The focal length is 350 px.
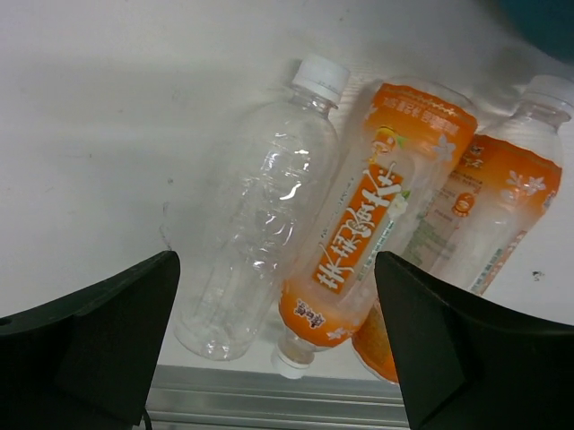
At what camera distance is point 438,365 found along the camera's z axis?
0.286ft

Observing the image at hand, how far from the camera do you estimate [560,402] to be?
52 millimetres

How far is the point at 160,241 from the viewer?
0.901 feet

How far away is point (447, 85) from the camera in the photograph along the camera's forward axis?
237 mm

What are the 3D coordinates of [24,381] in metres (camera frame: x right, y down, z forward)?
(-0.050, 0.030, 0.065)

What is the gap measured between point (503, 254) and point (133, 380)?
0.21 meters

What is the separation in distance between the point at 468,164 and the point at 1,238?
13.66 inches

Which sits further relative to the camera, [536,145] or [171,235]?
[171,235]

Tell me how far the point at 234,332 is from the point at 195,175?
0.384ft

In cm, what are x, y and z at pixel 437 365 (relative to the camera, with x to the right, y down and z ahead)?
(3.7, 3.7, 8.8)

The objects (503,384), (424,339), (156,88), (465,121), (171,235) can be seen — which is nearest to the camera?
(503,384)

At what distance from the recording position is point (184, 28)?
23.1cm

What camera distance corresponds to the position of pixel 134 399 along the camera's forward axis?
109 millimetres

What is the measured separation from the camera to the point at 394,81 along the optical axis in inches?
9.21

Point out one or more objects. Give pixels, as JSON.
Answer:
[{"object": "clear bottle", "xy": [260, 215]}]

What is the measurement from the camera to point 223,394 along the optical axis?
1.044 feet

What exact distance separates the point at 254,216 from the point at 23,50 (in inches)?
7.59
